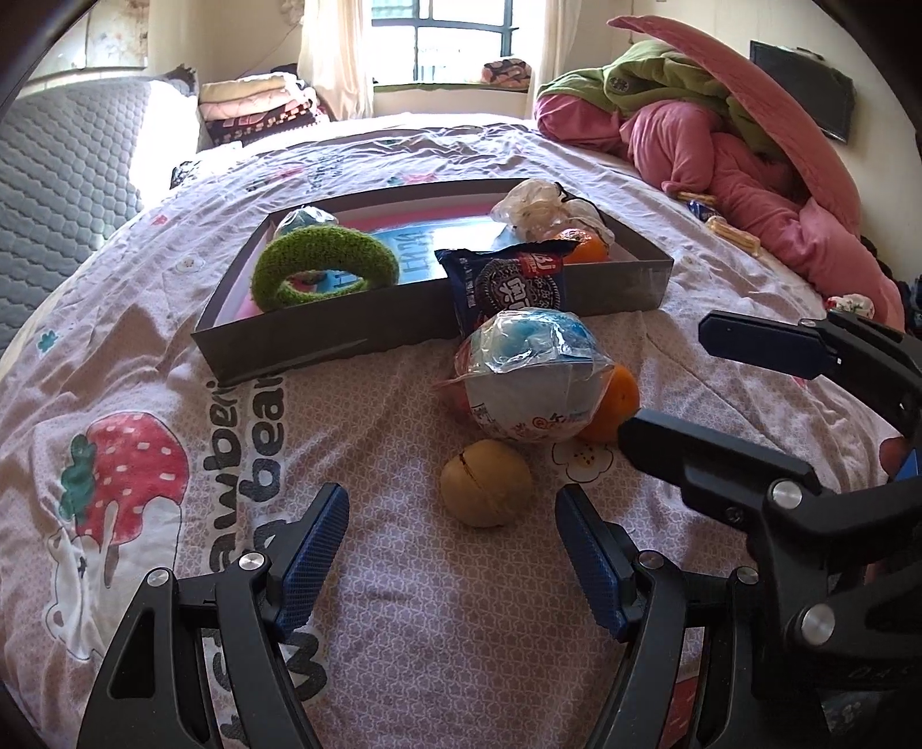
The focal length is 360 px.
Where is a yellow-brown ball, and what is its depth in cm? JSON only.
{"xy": [486, 490], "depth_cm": 11.6}
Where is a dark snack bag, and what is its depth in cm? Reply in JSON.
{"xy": [507, 287], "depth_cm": 15.3}
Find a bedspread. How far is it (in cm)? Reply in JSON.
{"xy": [172, 461], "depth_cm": 13.0}
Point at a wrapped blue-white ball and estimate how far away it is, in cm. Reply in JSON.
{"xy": [532, 375], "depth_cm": 10.2}
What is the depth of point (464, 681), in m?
0.09
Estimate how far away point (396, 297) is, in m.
0.17
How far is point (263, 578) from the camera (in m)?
0.07
